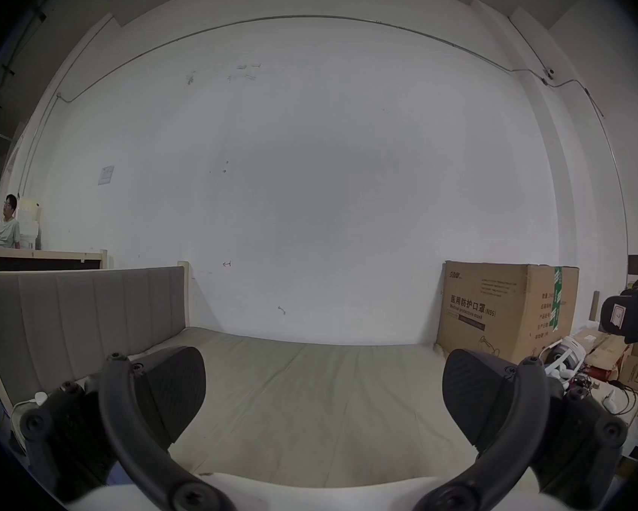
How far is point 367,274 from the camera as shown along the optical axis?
3.730 ft

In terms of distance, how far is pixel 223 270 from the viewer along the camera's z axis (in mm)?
1145

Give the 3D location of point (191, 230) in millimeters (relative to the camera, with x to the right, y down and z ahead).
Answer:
(-771, -146, 1143)

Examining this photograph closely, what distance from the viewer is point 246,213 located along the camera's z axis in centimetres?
114.6

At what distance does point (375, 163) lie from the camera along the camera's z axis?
1135 millimetres

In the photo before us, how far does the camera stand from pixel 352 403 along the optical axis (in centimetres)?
58.5

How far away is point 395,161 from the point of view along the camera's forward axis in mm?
1133

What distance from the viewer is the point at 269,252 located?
1.145 m

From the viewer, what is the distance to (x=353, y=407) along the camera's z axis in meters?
0.565

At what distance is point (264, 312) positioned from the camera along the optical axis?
44.90 inches

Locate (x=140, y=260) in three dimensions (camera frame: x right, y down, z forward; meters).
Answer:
(-1.220, 0.048, 1.133)

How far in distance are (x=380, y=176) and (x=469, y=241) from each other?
699 mm

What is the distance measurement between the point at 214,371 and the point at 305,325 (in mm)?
556

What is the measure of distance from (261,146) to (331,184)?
1.611 feet

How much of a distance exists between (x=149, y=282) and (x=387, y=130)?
153.8 cm

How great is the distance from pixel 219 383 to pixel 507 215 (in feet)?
6.287

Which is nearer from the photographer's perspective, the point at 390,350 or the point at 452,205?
the point at 390,350

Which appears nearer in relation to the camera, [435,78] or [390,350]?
[390,350]

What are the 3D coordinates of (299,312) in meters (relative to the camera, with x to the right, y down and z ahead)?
(-0.107, 0.309, 1.139)

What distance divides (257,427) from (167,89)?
227.4 centimetres

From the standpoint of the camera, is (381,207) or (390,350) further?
(381,207)
